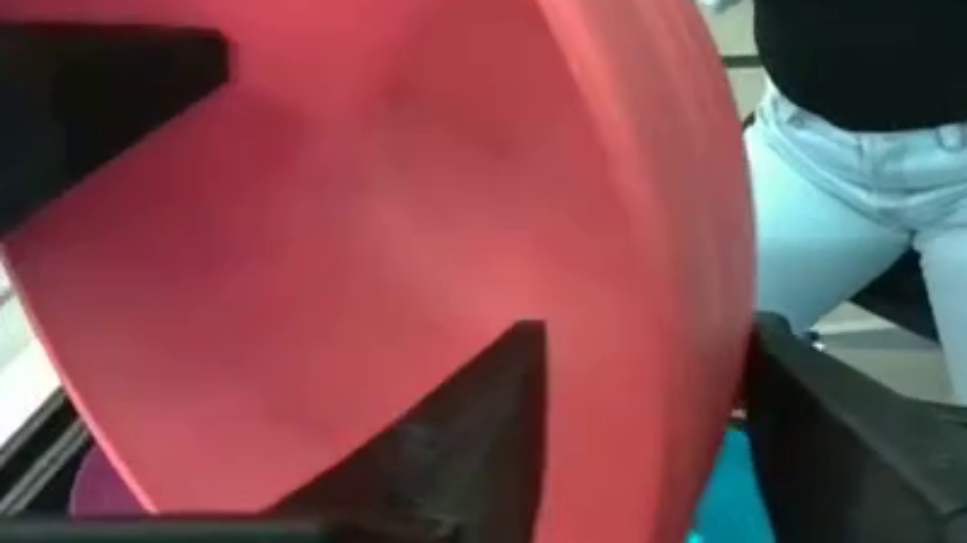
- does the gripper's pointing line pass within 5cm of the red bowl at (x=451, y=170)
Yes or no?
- Yes
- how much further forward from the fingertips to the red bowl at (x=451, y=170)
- 50mm
